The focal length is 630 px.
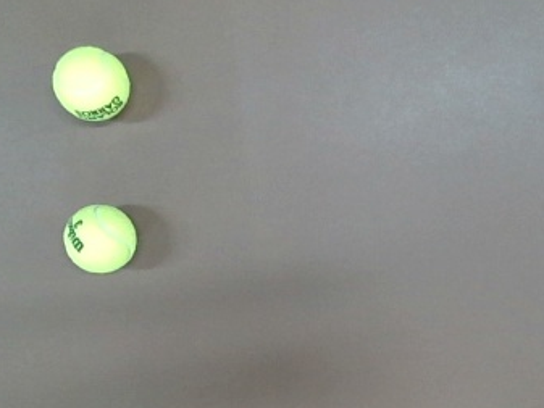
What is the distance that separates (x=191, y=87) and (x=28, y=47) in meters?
0.17

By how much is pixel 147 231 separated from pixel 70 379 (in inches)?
7.36

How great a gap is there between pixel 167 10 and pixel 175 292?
0.932 ft

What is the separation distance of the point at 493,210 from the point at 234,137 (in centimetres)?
27.3

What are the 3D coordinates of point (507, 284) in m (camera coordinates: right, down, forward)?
(0.246, 0.083, 0.624)

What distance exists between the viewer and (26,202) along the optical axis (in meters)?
0.68

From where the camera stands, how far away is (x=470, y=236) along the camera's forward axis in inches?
24.65

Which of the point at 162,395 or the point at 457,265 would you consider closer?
the point at 457,265

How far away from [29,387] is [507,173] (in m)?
0.56

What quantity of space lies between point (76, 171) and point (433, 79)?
37.5 cm

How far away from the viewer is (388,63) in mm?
628

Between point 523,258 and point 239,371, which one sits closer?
point 523,258

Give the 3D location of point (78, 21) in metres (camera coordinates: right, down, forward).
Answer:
(-0.189, -0.178, 0.666)

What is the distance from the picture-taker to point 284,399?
0.66m

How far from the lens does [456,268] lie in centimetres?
63.0

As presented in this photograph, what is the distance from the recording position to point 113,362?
0.68 m

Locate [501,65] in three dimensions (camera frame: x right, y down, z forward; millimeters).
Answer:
(228, -138, 614)

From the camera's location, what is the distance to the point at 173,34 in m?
0.66

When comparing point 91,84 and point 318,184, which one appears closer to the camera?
point 91,84

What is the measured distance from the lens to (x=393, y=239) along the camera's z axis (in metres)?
0.64

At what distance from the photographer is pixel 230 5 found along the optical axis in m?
0.65
